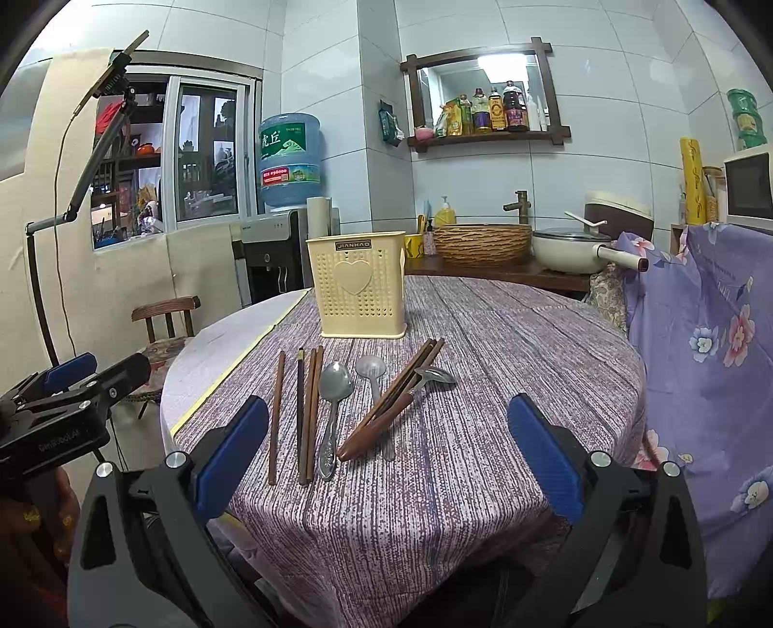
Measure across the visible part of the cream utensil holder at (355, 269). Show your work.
Real span ≈ 13.4 cm
Edge pixels: (314, 289), (402, 284)
Apparent span = √((402 − 314)² + (289 − 284)²) = 88 px
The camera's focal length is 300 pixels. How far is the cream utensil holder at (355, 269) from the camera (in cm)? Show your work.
Distance = focal length × real span / apparent span = 300 × 13.4 / 88 = 45.7 cm
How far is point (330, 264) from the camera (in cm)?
42.6
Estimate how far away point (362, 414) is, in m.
0.271
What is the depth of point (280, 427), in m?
0.252
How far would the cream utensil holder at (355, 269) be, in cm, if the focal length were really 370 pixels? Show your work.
Distance = focal length × real span / apparent span = 370 × 13.4 / 88 = 56.3 cm
